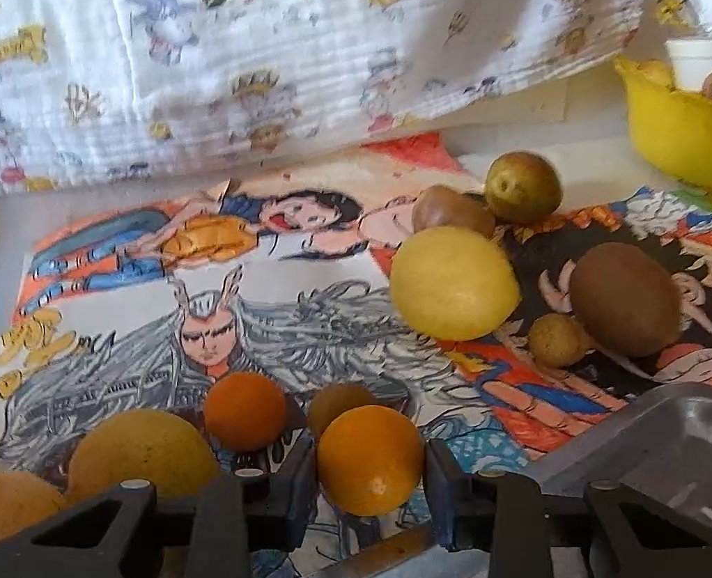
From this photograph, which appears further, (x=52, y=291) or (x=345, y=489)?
(x=52, y=291)

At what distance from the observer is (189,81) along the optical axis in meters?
0.341

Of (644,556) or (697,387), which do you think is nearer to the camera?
(644,556)

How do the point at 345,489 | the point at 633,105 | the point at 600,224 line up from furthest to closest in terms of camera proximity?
1. the point at 633,105
2. the point at 600,224
3. the point at 345,489

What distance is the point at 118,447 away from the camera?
0.483 feet

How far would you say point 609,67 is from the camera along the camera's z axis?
1.544 ft

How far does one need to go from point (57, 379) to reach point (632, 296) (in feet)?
0.919

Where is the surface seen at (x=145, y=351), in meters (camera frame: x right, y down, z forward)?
(-0.105, 0.030, 0.244)

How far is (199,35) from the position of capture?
1.076 ft

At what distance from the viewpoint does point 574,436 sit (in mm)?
197

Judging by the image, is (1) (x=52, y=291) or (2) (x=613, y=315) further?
(1) (x=52, y=291)

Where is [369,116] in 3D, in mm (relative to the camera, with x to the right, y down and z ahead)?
(11, -142, 413)

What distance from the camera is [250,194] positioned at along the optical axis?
42.5 centimetres

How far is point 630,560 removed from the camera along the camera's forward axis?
2.23 inches

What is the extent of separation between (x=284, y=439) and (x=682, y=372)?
194 millimetres

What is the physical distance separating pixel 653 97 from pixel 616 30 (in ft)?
0.365

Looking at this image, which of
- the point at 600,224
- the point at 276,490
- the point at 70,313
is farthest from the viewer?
the point at 600,224

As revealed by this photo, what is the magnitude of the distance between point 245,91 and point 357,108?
0.306 ft

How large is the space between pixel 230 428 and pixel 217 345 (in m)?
0.064

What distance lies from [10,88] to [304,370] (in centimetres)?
30.6

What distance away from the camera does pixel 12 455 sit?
7.32 inches

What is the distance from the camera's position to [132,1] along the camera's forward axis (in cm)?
30.1

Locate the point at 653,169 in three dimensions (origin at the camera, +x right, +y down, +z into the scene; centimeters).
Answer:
(28.7, -12.1, 43.9)
